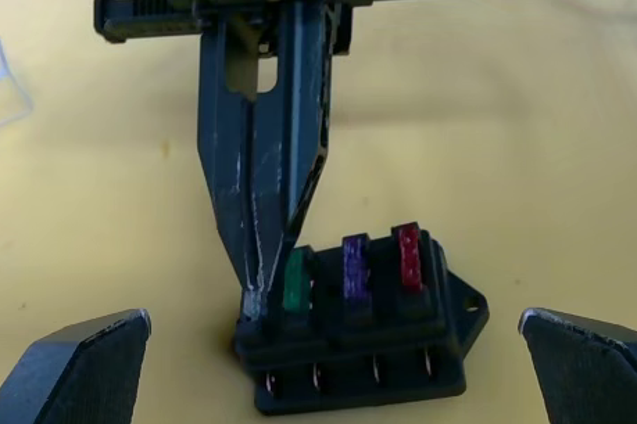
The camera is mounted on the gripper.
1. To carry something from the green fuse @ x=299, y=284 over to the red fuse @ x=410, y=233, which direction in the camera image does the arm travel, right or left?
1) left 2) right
2
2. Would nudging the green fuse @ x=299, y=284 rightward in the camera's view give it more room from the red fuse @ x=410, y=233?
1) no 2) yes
1
